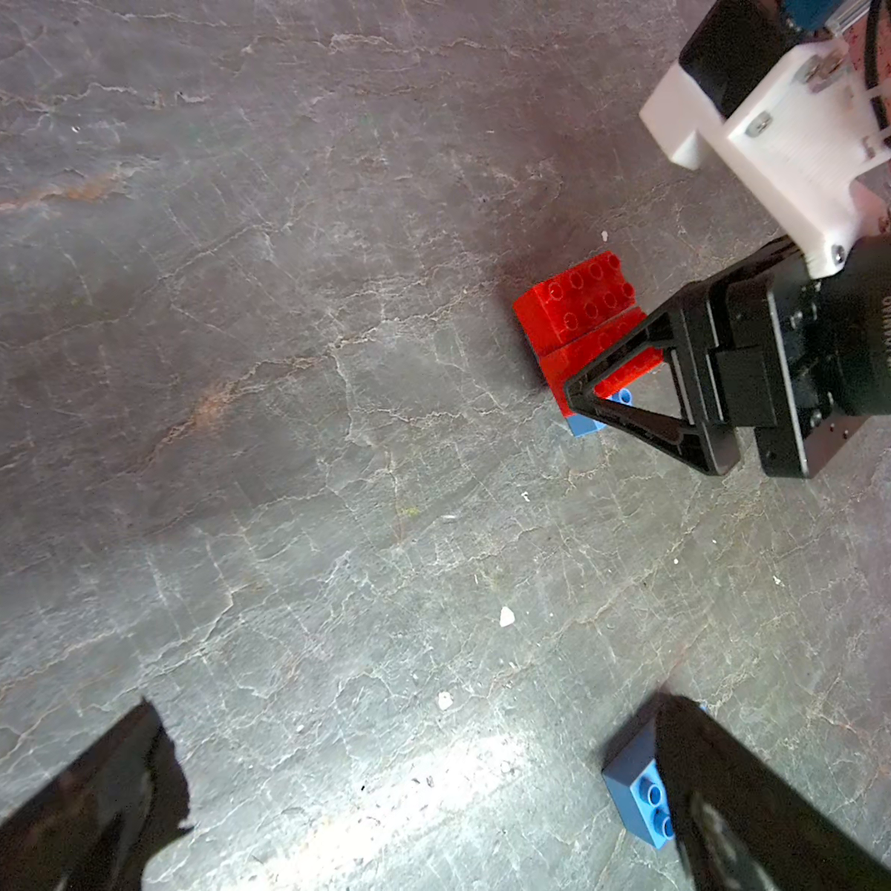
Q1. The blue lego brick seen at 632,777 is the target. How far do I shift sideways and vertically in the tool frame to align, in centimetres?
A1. 10.8 to the right, 16.1 down

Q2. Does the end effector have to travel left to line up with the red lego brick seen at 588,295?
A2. Nope

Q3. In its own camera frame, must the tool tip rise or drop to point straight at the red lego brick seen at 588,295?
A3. up

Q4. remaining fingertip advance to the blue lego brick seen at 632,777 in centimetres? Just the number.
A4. 8.7

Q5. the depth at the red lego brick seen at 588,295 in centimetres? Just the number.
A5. 26.5

